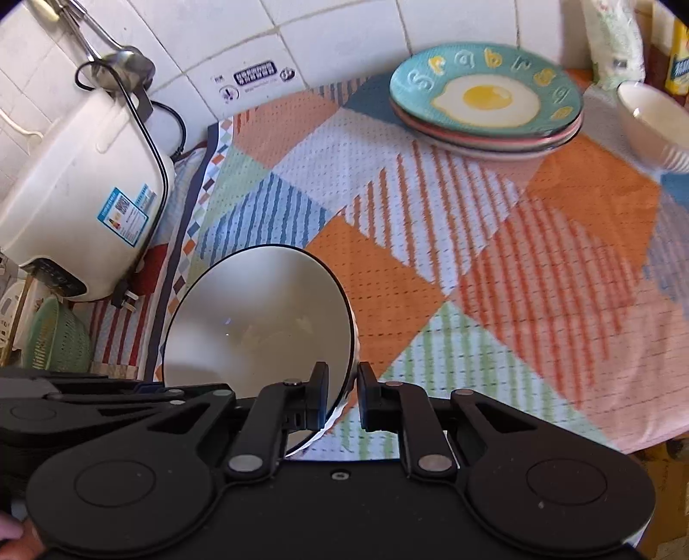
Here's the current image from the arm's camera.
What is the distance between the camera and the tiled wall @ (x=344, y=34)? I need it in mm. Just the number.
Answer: 304
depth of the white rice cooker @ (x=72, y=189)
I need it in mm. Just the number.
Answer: 240
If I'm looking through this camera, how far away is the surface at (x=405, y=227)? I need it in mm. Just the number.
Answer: 254
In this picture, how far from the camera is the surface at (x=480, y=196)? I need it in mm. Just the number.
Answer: 243
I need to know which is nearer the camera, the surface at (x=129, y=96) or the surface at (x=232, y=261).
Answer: surface at (x=232, y=261)
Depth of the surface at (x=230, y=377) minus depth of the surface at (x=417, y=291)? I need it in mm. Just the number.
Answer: -57
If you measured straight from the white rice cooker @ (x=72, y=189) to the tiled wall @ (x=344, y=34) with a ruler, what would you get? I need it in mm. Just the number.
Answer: 367
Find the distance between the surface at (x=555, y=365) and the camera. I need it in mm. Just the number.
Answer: 173
